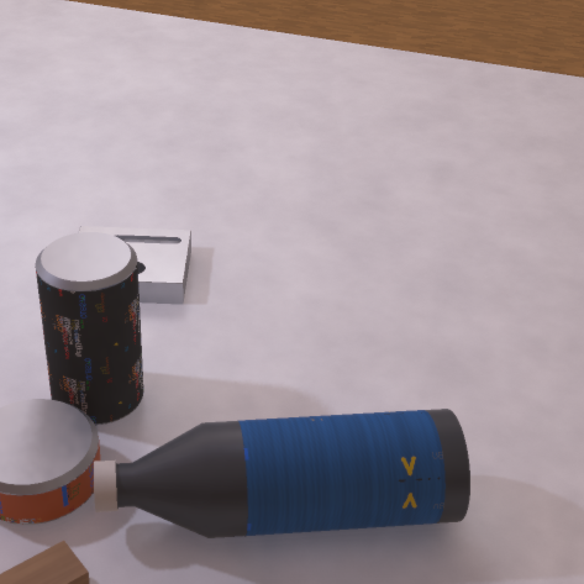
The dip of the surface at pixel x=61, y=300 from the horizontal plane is 90 deg.
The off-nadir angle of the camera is 55 deg.
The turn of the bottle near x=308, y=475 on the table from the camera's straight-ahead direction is 79 deg.
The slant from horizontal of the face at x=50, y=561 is 0 deg.
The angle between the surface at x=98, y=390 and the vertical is 0 deg.
